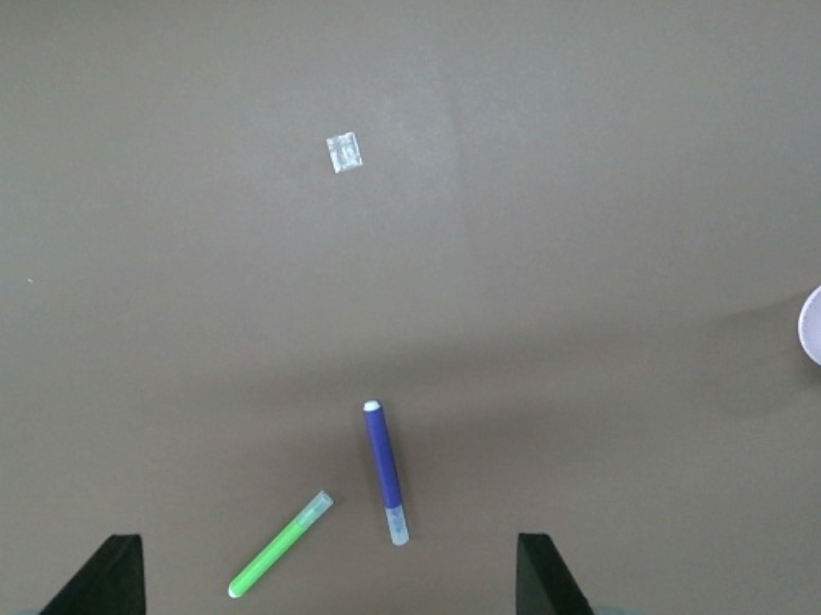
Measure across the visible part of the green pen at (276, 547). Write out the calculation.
True size ≈ 13.3 cm
Edges: (229, 595), (327, 497)
Size in the image = √((327 − 229)² + (595 − 497)²) = 139 px
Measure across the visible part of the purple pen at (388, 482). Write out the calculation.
True size ≈ 13.5 cm
Edges: (371, 400), (402, 543)
Size in the image = √((402 − 371)² + (543 − 400)²) = 146 px
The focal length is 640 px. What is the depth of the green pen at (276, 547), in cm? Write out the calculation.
Distance = focal length × true size / size in the image = 640 × 13.3 / 139 = 61.2 cm
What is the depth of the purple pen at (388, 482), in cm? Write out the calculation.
Distance = focal length × true size / size in the image = 640 × 13.5 / 146 = 59.2 cm
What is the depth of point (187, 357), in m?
0.57
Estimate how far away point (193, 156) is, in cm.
54.2
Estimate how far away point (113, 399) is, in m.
0.58
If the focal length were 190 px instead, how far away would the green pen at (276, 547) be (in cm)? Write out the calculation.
Distance = focal length × true size / size in the image = 190 × 13.3 / 139 = 18.2 cm
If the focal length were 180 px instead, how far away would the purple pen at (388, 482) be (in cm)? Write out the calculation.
Distance = focal length × true size / size in the image = 180 × 13.5 / 146 = 16.6 cm
